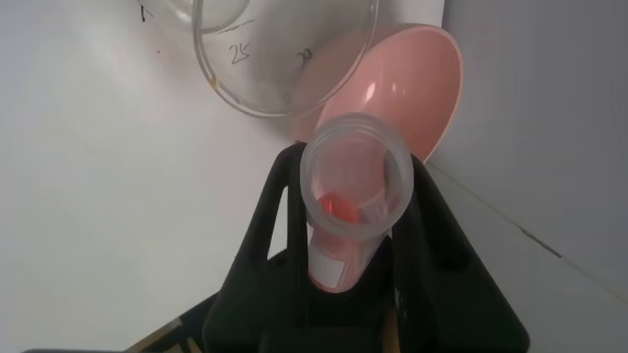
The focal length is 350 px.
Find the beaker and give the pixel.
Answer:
(288, 49)

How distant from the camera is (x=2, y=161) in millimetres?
194

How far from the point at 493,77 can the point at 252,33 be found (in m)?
0.227

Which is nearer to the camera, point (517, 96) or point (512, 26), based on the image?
point (512, 26)

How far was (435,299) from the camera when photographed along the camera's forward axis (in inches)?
2.85

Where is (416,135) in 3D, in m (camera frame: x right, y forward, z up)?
(0.093, 0.319, 0.038)

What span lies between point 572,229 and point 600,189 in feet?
0.206

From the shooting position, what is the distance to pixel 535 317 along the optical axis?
46.0 cm

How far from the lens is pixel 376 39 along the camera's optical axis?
217mm

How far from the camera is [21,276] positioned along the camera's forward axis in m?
0.240

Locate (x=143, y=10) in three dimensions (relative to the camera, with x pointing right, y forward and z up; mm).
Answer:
(-93, 191, 91)

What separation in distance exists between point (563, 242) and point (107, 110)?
0.423 metres

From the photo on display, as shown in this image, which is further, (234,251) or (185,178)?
(234,251)

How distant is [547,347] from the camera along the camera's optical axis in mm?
470

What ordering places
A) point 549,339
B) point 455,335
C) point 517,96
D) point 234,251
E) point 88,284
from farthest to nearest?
point 549,339 > point 234,251 > point 517,96 > point 88,284 > point 455,335

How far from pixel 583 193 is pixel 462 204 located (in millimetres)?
169

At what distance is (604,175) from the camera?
285mm

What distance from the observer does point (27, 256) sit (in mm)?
235
